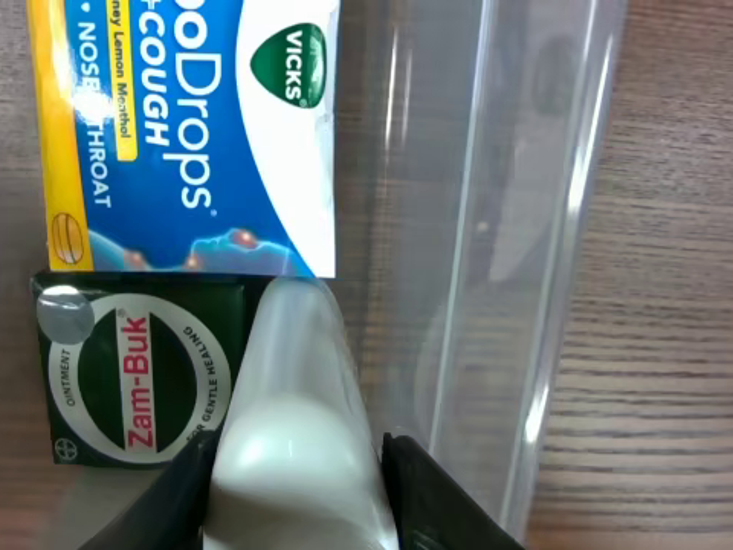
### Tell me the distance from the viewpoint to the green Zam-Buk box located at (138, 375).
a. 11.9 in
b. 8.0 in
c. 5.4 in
c.

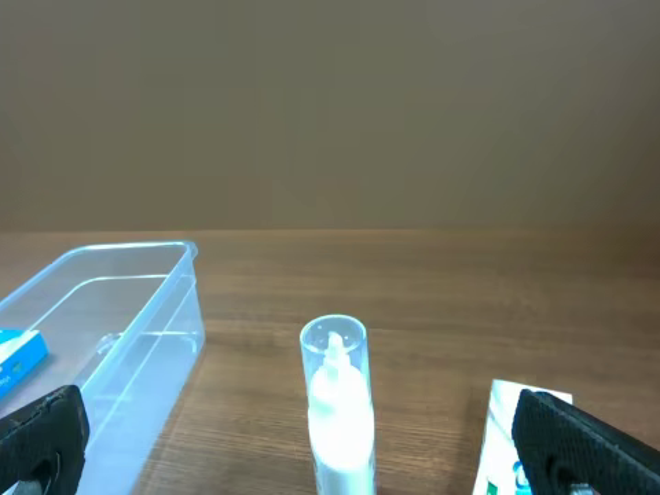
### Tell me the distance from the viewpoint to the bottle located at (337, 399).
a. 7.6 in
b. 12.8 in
a.

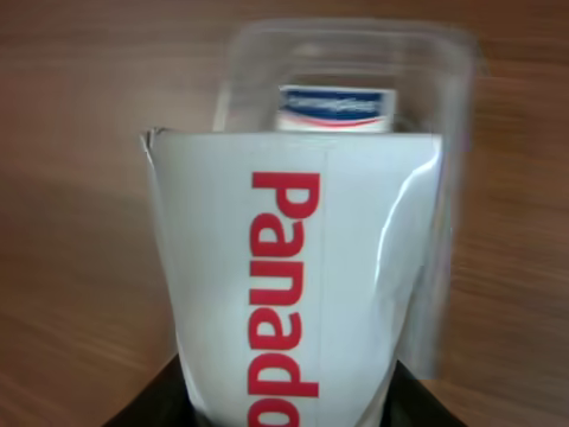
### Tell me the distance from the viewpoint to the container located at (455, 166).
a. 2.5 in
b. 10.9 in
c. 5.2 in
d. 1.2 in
b.

